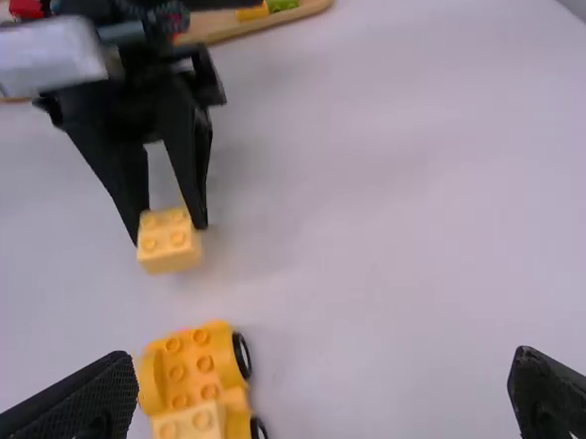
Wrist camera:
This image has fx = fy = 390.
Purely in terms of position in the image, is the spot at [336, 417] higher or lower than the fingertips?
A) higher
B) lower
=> B
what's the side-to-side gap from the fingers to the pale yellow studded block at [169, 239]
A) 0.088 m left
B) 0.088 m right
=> A
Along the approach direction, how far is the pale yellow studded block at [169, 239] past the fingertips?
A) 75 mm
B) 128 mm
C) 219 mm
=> B
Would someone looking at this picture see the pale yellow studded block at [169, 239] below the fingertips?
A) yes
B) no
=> B
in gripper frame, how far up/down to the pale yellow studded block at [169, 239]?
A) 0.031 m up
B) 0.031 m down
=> B
